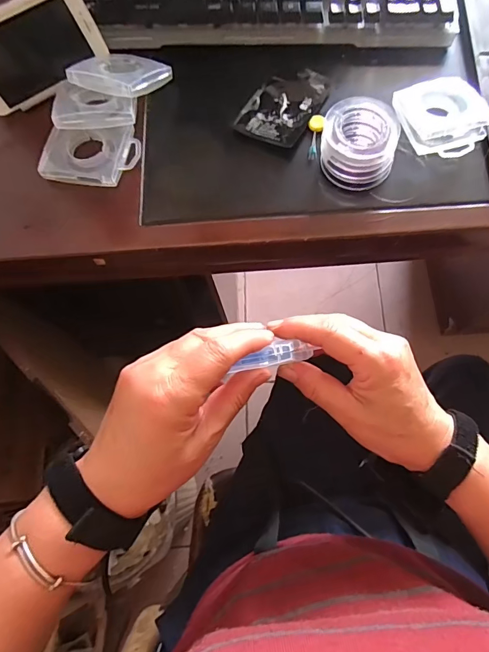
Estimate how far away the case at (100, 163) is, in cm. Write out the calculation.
Edges: (40, 157), (141, 157)
True size ≈ 10.0 cm
Size in the image = 141 − 40 = 101 px
Focal length ≈ 400 px
Distance from the camera = focal length × true size ÷ size in the image = 400 × 10.0 ÷ 101 = 39.6 cm
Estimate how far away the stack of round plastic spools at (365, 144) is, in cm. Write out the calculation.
Edges: (360, 96), (360, 191)
True size ≈ 9.1 cm
Size in the image = 191 − 96 = 95 px
Distance from the camera = focal length × true size ÷ size in the image = 400 × 9.1 ÷ 95 = 38.3 cm
